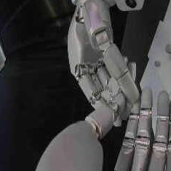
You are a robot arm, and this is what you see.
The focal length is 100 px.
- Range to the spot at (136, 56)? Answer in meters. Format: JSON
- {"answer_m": 0.425}
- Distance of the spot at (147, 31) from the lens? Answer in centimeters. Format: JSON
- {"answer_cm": 31.5}
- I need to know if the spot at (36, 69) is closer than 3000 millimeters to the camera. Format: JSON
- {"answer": true}
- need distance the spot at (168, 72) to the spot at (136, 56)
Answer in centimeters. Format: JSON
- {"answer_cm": 25.5}
